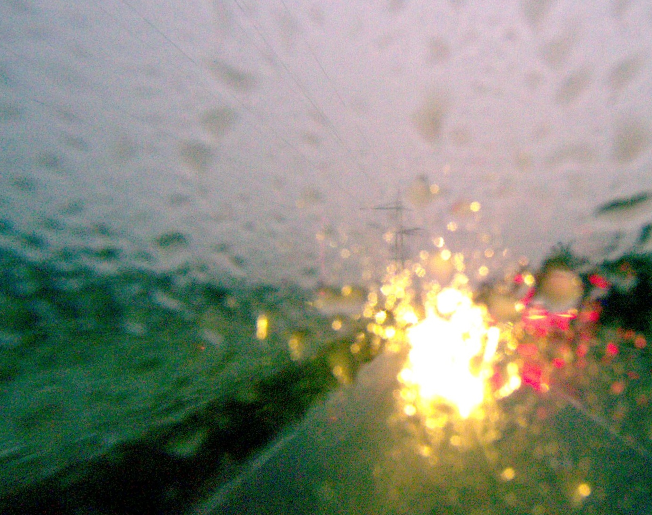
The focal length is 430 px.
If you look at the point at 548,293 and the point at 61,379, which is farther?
the point at 548,293

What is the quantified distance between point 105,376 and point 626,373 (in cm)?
3350

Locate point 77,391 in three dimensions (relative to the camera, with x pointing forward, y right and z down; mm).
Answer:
(28120, -13417, 7804)

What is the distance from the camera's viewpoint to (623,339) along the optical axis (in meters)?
14.5

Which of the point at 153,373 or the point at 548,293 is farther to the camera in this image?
the point at 548,293

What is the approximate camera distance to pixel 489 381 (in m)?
8.24

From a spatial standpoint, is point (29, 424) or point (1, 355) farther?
point (1, 355)

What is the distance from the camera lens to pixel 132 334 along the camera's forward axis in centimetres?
7566

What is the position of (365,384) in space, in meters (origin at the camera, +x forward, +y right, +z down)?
(8.96, 0.87, 2.67)

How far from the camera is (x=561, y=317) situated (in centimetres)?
1088

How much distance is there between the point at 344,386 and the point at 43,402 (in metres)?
22.0

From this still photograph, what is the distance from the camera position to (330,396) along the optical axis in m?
8.22

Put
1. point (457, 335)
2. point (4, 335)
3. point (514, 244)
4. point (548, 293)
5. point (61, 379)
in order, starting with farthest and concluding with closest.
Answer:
point (4, 335)
point (548, 293)
point (61, 379)
point (457, 335)
point (514, 244)

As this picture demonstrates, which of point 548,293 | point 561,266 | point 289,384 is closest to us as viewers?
point 289,384

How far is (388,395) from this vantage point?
774cm

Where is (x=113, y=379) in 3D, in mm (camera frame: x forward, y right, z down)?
(31859, -13174, 8163)

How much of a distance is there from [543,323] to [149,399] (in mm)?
20549

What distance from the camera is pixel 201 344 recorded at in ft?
182

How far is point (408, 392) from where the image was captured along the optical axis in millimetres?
7506

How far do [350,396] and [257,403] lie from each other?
5.22ft

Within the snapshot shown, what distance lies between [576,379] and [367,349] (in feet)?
29.2

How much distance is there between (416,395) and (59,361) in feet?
143

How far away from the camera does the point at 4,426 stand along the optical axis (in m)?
20.7
